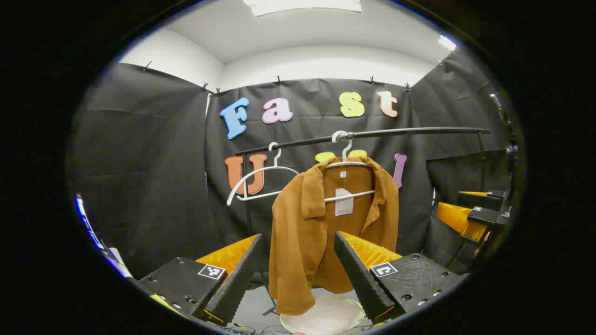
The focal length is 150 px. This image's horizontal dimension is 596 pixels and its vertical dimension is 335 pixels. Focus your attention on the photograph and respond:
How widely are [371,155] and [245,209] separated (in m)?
0.902

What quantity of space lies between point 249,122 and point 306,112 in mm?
398

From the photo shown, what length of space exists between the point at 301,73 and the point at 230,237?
59.93 inches

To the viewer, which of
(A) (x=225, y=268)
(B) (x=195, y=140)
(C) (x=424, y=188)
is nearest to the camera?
(A) (x=225, y=268)

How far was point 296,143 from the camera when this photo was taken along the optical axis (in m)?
0.418

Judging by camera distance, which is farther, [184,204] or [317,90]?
[317,90]

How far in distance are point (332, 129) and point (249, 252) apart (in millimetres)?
921

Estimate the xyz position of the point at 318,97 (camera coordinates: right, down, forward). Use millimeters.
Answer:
(144, -568, 908)

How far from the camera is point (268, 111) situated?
940mm

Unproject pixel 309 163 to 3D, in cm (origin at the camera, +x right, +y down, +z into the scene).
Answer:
(7.8, -4.9, 92.1)

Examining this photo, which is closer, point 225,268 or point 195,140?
point 225,268

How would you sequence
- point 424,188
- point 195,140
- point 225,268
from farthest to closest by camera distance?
1. point 195,140
2. point 424,188
3. point 225,268

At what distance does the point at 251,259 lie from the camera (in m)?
0.096

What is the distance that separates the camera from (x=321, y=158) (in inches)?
35.83

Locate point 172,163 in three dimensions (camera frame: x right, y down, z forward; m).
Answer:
(-0.782, -0.049, 0.686)

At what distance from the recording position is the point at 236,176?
92.1 centimetres

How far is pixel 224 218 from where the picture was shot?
0.909 meters

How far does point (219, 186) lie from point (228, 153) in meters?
0.265

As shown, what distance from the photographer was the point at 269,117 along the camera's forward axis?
938 mm

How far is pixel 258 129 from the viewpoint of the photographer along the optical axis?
93.9 centimetres

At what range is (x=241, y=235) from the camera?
90.5 centimetres

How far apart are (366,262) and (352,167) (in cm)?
26.5
